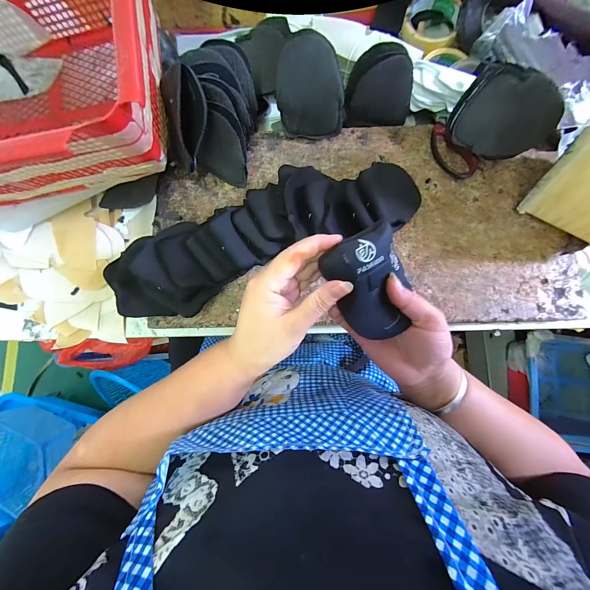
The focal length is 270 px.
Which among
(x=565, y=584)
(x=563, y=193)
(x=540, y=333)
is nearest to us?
(x=565, y=584)

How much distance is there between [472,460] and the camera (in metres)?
0.197

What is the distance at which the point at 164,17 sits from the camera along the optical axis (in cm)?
45.5

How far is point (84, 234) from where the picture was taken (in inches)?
15.63

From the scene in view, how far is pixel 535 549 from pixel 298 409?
0.162 m

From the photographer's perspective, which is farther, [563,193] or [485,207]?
[485,207]

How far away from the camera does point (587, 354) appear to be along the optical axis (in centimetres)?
83.3

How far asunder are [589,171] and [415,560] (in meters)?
0.392

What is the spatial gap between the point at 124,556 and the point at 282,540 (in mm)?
91

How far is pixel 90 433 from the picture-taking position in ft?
0.839

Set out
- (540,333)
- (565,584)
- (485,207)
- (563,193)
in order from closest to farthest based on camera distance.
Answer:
1. (565,584)
2. (563,193)
3. (485,207)
4. (540,333)

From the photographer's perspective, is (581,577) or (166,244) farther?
(166,244)

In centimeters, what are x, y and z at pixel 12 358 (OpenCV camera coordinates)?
(-124.6, 28.2, 117.5)

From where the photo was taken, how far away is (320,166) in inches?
15.62

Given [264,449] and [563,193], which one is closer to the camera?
[264,449]

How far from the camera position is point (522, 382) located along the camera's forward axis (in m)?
0.774

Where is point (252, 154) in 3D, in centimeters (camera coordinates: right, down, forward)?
(-6.5, -21.3, 40.3)

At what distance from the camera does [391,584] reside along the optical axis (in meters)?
0.136

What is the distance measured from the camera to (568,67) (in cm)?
37.7

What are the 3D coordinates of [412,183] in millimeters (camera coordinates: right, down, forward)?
(163, -155, 369)

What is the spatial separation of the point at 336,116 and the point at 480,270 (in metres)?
0.290

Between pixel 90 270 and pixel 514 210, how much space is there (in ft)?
2.022

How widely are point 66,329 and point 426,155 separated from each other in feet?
1.946
